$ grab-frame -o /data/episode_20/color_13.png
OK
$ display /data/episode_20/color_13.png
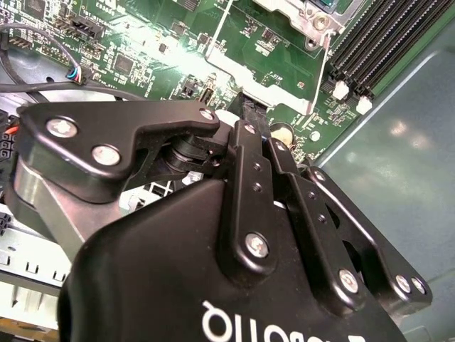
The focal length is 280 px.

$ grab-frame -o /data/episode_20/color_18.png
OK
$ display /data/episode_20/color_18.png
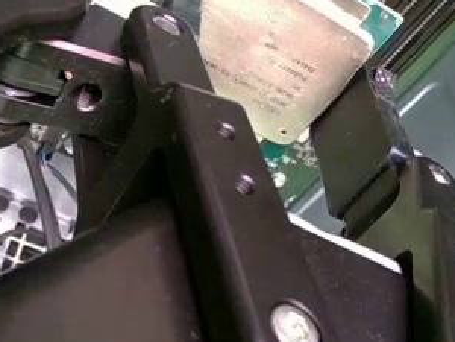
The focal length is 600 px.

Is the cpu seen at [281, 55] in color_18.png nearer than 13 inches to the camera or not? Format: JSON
{"result": true}

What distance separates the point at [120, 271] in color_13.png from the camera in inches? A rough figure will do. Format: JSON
{"result_in": 2}

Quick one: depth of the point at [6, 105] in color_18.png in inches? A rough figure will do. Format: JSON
{"result_in": 4}

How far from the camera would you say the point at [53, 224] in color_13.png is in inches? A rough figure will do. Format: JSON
{"result_in": 3}

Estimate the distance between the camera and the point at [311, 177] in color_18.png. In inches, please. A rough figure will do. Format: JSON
{"result_in": 12}

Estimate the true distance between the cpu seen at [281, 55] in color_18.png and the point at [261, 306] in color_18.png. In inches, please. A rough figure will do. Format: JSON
{"result_in": 4}

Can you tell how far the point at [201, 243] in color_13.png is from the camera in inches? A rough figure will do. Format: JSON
{"result_in": 3}

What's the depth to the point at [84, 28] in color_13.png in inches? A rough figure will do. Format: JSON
{"result_in": 7}

